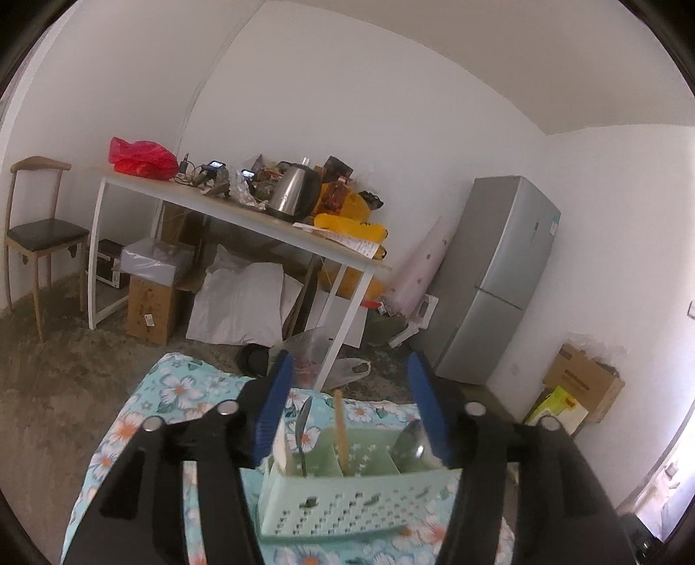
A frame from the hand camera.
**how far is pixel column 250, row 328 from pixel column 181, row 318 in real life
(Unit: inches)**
14.7in

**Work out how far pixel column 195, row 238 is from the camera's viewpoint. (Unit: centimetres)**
156.6cm

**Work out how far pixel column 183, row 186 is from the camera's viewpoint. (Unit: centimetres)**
89.4cm

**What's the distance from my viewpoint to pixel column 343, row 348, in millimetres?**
1753mm

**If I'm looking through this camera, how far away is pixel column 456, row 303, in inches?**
72.6in

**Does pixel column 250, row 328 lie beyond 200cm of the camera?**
No

